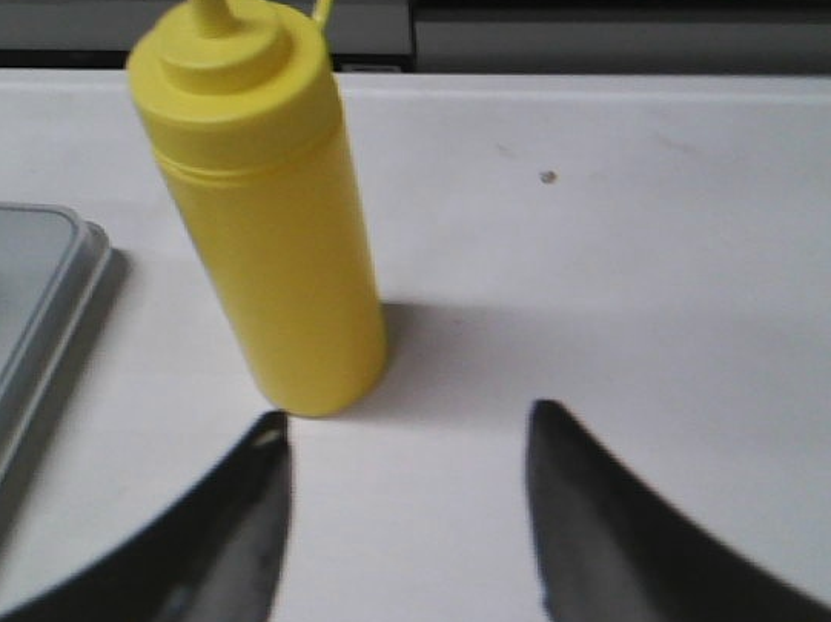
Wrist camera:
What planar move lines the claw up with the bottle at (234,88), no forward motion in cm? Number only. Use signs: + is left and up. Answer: +5.2, +4.1
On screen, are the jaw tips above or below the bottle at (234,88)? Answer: below
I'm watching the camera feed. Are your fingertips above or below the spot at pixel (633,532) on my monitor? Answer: above
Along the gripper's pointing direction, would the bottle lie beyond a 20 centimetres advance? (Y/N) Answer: N
